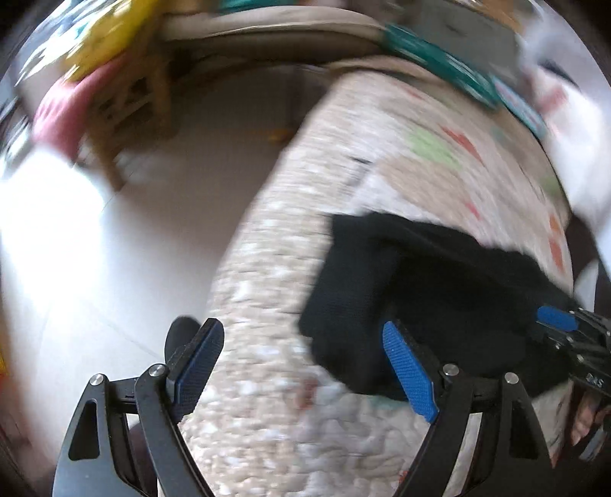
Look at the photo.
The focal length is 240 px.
Is the distance from the camera to the spot at (267,175) greater than the distance to the spot at (284,249)? Reply YES or NO.
YES

Is the distance from the camera to the spot at (257,277) greater than the distance to the spot at (222,205)? Reply YES or NO.
NO

Is the distance from the camera to the spot at (226,348) greater than the distance to the spot at (366,171)? Reply YES or NO.
NO

What is the distance between the camera and the spot at (276,217)? In inches, please. A rough figure will do.
About 9 in

